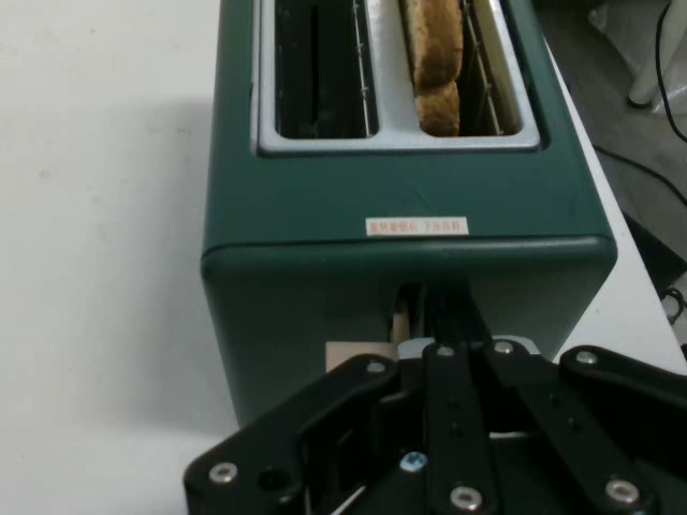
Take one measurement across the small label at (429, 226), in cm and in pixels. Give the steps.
True size ≈ 3.1 cm
Edge pixels: (365, 226), (467, 226)
Size in the image = 467 - 365 = 102 px
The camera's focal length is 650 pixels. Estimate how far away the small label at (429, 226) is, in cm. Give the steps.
Depth = focal length × true size / size in the image = 650 × 3.1 / 102 = 19.8 cm
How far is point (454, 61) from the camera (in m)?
0.21
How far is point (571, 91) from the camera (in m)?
1.28
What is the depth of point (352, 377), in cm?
14.1
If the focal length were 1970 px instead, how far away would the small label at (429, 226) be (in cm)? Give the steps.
Depth = focal length × true size / size in the image = 1970 × 3.1 / 102 = 59.9 cm
